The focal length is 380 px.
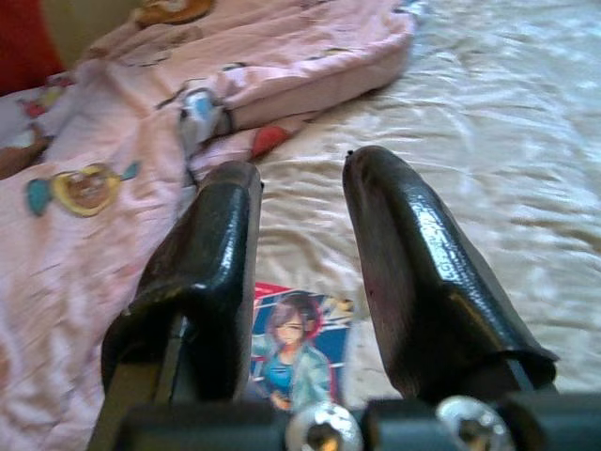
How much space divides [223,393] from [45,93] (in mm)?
720

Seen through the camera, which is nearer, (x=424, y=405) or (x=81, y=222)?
(x=424, y=405)

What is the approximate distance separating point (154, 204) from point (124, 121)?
235 millimetres

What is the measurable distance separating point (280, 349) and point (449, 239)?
31.3 cm

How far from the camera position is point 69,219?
16.47 inches

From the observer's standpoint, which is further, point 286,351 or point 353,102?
point 353,102

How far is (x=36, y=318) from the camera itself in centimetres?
35.9

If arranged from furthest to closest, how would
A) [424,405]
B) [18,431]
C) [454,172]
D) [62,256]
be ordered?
[454,172] → [62,256] → [18,431] → [424,405]

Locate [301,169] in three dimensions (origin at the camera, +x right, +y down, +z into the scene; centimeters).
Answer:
(0.5, -6.8, 50.8)

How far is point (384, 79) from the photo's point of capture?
0.594 m

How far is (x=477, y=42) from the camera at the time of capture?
0.673 meters

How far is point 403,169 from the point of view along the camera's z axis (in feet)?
0.250

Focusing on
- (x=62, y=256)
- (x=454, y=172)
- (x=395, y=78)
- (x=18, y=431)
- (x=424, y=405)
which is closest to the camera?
(x=424, y=405)

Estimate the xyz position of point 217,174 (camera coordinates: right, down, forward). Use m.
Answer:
(-0.017, -0.010, 0.080)

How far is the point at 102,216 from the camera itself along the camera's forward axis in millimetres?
412

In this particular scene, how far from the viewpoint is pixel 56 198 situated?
42.8 centimetres

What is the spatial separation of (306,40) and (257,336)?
523 millimetres

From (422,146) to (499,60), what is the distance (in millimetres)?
263

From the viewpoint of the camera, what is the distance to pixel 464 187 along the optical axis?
474mm

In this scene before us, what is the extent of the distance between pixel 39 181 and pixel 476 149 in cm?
55.4

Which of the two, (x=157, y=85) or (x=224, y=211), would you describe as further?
(x=157, y=85)

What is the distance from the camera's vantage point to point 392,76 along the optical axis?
60.3 cm

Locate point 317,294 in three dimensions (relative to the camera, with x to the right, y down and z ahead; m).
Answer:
(0.020, 0.075, 0.382)
